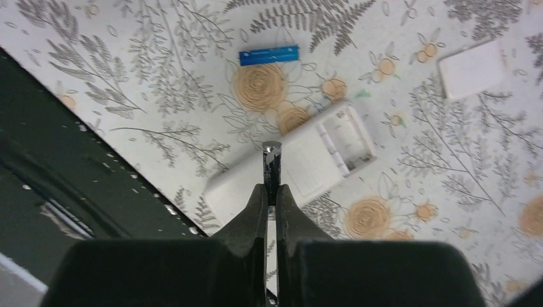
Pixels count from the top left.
[request] Work out how far point 415,31 is from the camera's viewpoint.
[reply] It's about 20.7 centimeters away.
[request] Compared with point 355,70, is point 499,177 closer to the camera?
[reply] no
[request] Report the depth value at point 170,189.
[reply] It's about 21.8 centimeters away.
[request] From where this photo was taken, how far away is point 133,62?
[reply] It's about 19.4 centimeters away.
[request] Point 205,167 is how far from point 415,31?
[reply] Close to 19.1 centimeters.
[request] Estimate the camera's range to point 130,34.
[reply] Roughly 18.9 centimeters from the viewpoint.
[request] Can you estimate how far point 133,62 is from point 355,70?
[reply] Roughly 16.1 centimeters.
[request] Let me know the depth of point 205,167.
[reply] Point 205,167 sits about 21.7 centimeters away.
